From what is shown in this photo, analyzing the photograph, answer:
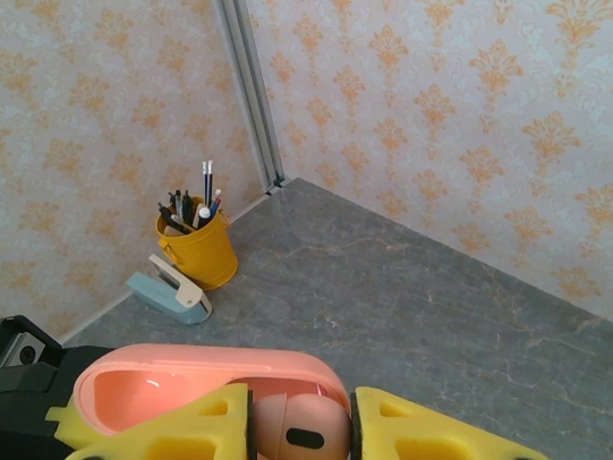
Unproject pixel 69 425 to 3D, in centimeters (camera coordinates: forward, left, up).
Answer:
(11.1, 6.1, -5.0)

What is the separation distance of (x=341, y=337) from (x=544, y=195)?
30.4cm

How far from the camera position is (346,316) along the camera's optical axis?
2.004 feet

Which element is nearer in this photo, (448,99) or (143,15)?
(448,99)

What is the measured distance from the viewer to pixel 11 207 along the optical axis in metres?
0.606

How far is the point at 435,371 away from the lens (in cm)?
53.0

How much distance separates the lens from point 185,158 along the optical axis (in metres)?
0.773

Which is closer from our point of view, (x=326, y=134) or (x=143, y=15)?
(x=143, y=15)

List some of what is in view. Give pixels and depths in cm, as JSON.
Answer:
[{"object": "coral-pink earbud", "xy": [303, 428], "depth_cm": 8.5}]

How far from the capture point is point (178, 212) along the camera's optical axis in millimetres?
665

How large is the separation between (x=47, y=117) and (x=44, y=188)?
0.101 metres

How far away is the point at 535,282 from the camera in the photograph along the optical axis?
1.954 feet

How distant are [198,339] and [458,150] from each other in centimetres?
43.5

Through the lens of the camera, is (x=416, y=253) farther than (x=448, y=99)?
Yes

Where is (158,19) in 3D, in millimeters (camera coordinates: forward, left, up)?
(650, 216, 306)

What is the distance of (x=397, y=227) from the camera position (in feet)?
2.396

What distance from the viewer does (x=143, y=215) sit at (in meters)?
0.758
